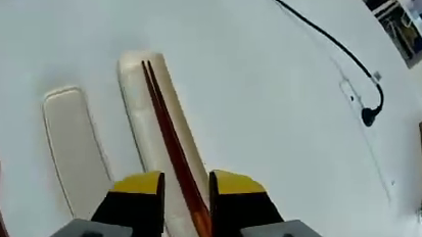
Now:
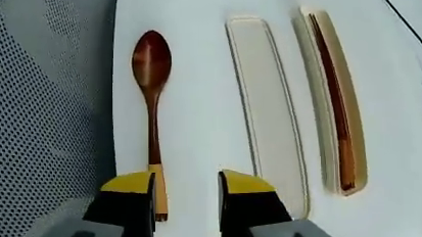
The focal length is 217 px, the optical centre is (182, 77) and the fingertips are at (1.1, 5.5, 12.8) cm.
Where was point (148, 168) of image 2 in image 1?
out of view
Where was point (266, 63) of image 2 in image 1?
[84, 142]
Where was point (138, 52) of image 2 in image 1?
out of view
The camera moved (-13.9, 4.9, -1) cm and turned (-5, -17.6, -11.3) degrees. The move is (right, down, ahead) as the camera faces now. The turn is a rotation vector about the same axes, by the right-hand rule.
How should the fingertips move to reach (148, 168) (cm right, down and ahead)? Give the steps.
Match in image 1: out of view, so can't triangulate
Estimated depth ≈ 18.5 cm
Right of the camera ≈ -3.1 cm
Down from the camera ≈ 8.4 cm
From the fingertips = (right, down, depth) − fingertips = (-3.1, 8.4, 18.5) − (1.1, 5.5, 12.8) = (-4.2, 2.9, 5.7) cm
Between the fingers? no
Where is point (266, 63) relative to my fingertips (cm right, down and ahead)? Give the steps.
Match in image 1: (84, 142)
Lens distortion: too large to triangulate
Estimated depth ≈ 23.2 cm
Right of the camera ≈ 9.5 cm
Down from the camera ≈ -1.5 cm
From the fingertips = (right, down, depth) − fingertips = (9.5, -1.5, 23.2) − (1.1, 5.5, 12.8) = (8.4, -7.0, 10.4) cm
Between the fingers? no
